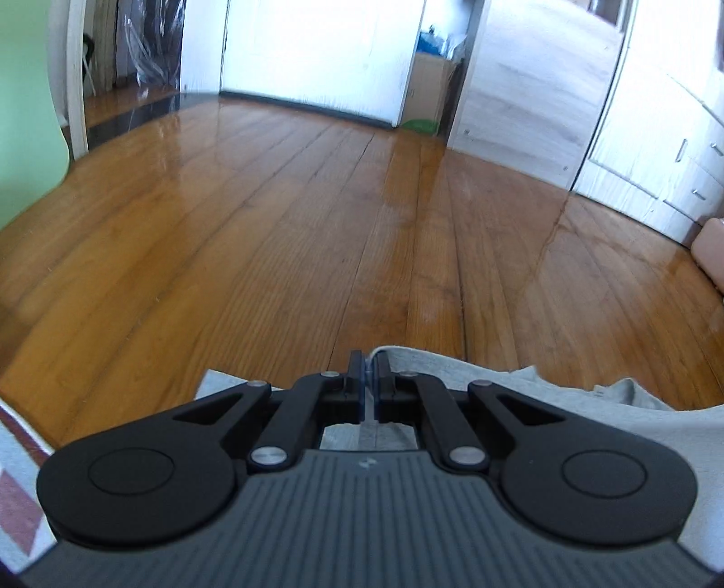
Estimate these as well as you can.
In terms of distance from the camera, does the spot at x=310, y=219 exceed the spot at x=591, y=449? (yes/no) yes
From the camera's viewpoint, is the white door located at x=312, y=50 closer in than the spot at x=524, y=283? (yes/no) no
